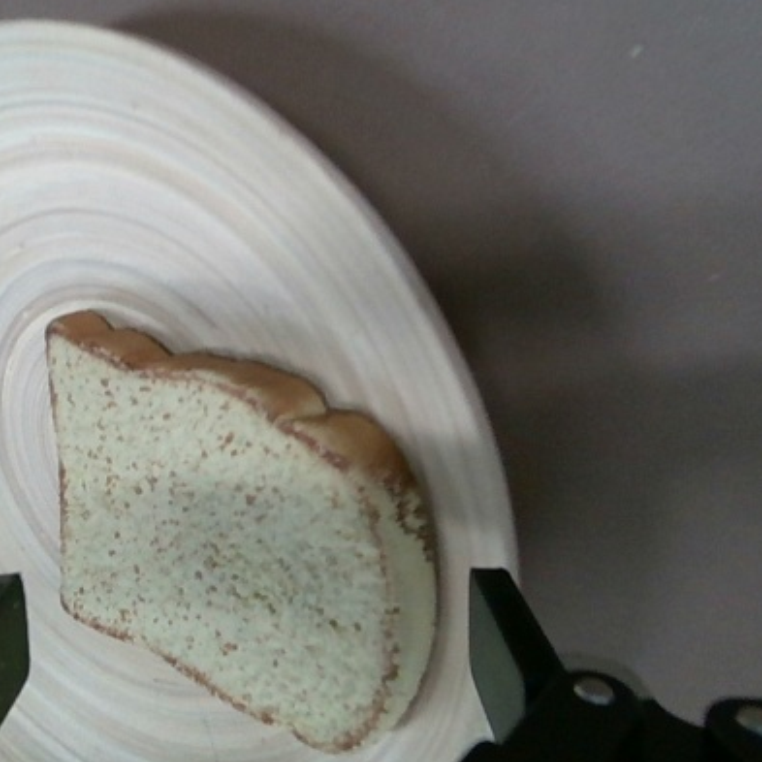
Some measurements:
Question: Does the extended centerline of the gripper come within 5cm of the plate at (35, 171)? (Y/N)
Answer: N

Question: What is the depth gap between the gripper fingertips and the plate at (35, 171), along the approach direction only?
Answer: 3.7in

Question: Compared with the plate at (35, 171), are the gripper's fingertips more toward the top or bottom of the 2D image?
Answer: bottom

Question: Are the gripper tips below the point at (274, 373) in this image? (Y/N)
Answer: Y

